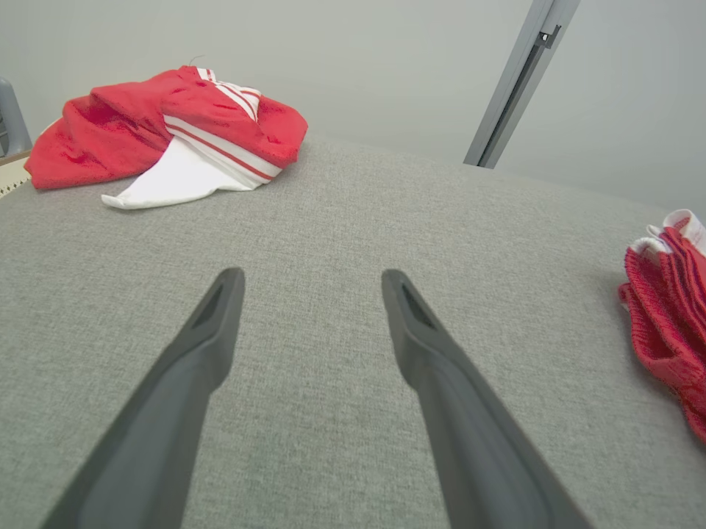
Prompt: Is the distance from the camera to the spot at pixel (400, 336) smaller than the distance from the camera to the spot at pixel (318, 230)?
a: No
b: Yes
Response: b

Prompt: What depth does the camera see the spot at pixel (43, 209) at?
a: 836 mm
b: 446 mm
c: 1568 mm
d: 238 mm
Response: d

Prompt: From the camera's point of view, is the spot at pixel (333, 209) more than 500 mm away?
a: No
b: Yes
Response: a

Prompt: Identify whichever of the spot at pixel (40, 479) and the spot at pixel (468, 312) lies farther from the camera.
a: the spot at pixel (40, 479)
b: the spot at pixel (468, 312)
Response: b

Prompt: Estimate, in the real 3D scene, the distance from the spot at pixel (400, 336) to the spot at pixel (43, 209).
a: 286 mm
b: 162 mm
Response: a

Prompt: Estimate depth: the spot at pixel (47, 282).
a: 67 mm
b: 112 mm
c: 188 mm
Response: c

